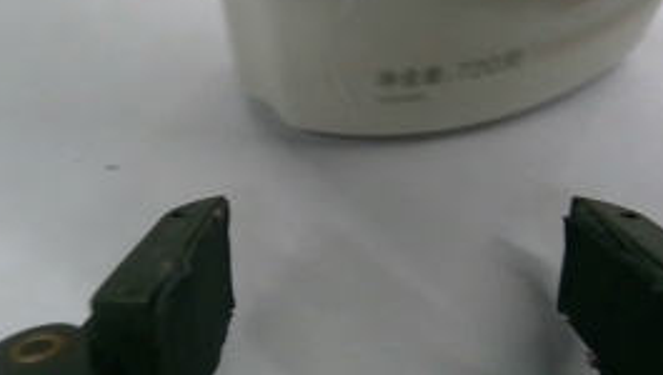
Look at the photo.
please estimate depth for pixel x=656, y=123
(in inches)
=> About 5.0 in.
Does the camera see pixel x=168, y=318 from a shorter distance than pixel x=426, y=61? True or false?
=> True.
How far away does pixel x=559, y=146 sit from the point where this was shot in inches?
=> About 4.9 in.
